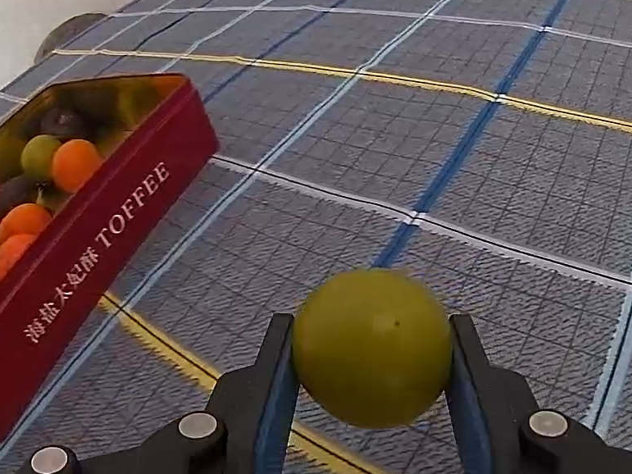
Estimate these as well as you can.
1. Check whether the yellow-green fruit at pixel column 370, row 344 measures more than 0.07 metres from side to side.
No
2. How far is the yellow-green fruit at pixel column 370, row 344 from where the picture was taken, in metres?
Roughly 0.100 metres
